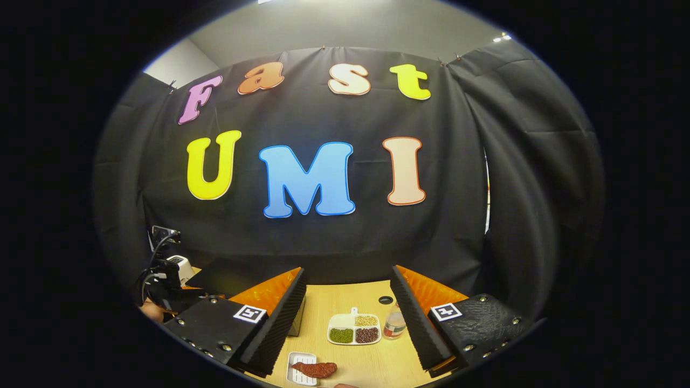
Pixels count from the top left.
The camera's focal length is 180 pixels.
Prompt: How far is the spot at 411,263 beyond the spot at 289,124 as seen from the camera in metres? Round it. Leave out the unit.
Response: 0.08

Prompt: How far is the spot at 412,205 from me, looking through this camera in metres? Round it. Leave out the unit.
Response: 0.60

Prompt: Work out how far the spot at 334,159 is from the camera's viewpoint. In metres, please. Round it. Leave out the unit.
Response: 0.57

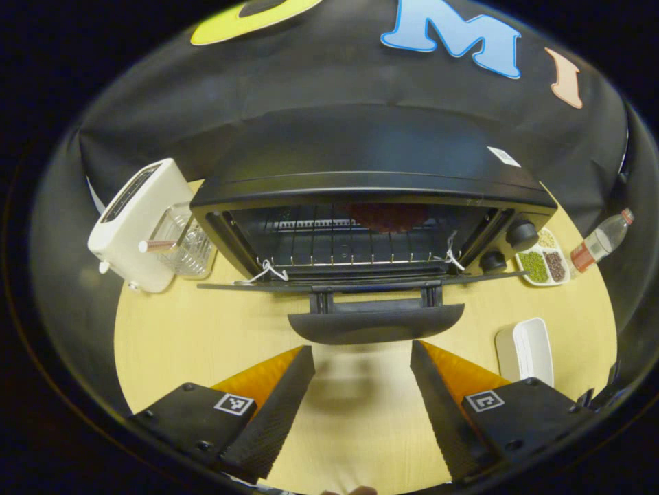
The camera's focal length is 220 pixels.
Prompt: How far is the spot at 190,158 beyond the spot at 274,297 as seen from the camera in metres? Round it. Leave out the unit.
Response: 0.15

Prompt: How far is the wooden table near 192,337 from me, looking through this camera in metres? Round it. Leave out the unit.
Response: 0.26

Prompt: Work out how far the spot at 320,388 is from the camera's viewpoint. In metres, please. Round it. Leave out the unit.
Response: 0.22

